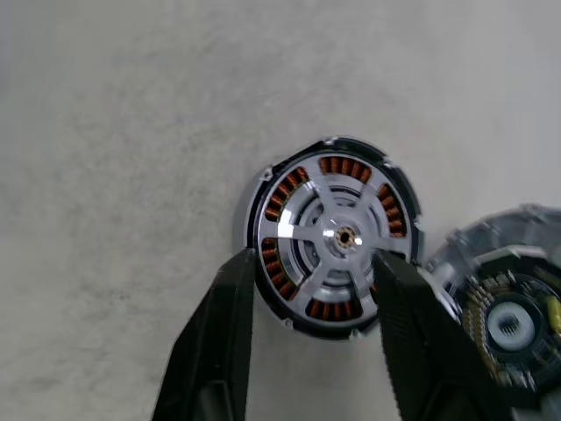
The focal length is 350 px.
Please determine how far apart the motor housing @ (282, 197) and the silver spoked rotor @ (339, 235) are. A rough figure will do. The distance is about 3 centimeters.
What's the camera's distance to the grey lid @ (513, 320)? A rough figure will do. 13 centimeters or so.
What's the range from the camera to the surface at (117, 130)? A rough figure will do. Approximately 14 centimeters.
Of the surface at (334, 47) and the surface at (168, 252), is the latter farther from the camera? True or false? False
